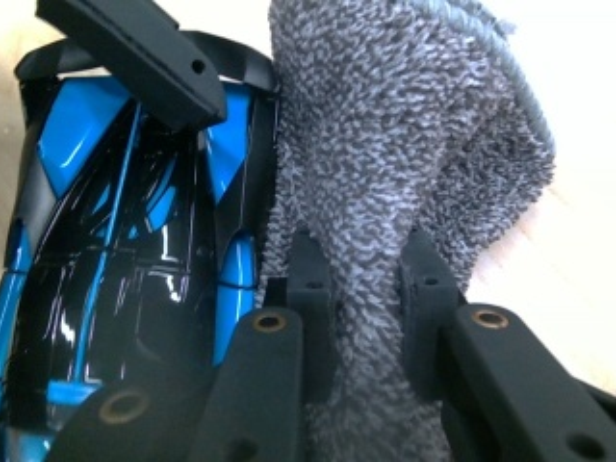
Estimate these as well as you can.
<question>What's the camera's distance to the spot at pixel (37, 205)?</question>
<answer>10.2 centimeters</answer>
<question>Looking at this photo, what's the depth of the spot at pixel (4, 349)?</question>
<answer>9.5 centimeters</answer>
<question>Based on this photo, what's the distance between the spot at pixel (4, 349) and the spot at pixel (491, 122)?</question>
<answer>11.7 centimeters</answer>
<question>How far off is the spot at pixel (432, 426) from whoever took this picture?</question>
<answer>7.5 centimeters</answer>
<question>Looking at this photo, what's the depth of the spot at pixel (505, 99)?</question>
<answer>7.9 centimeters</answer>
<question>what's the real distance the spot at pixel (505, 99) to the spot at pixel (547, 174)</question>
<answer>2.4 centimeters</answer>
